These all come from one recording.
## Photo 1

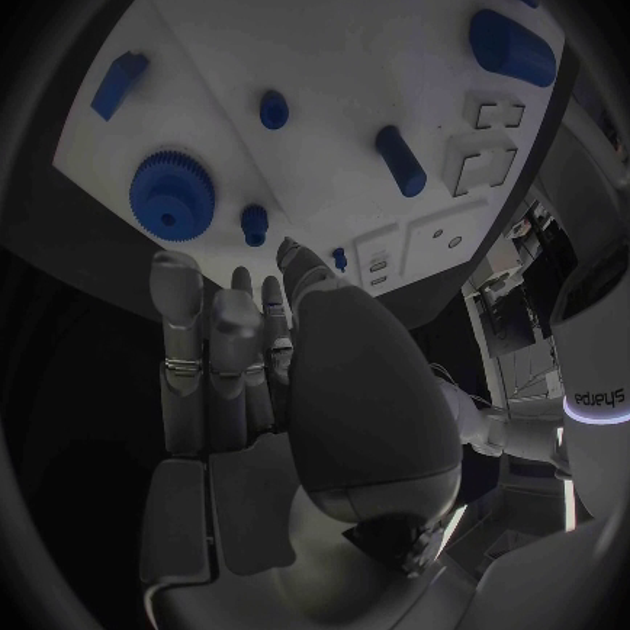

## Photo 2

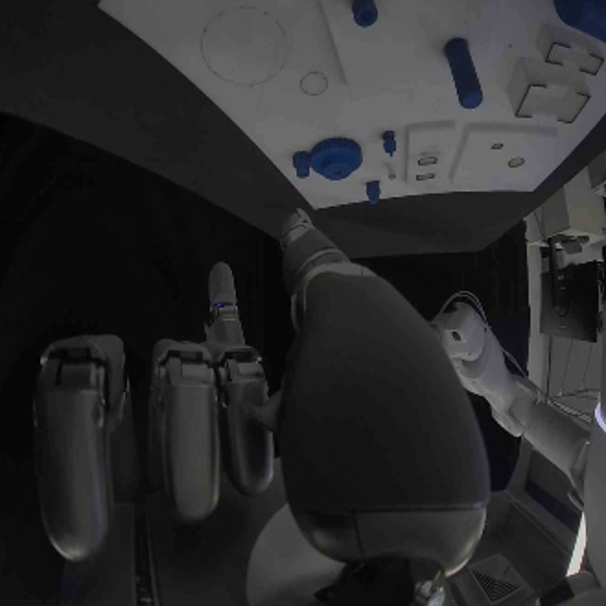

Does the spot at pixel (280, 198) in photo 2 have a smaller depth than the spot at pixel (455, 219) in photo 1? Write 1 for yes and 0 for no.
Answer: 0
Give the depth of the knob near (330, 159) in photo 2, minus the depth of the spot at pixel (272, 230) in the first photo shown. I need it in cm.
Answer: 9.4 centimeters
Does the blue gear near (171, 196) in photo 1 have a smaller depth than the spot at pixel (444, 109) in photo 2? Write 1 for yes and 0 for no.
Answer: 1
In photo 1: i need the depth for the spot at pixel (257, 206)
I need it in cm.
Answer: 13.9 centimeters
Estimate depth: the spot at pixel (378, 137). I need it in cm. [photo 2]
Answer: 24.4 centimeters
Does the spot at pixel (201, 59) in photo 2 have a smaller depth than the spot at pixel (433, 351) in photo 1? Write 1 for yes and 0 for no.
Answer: 1
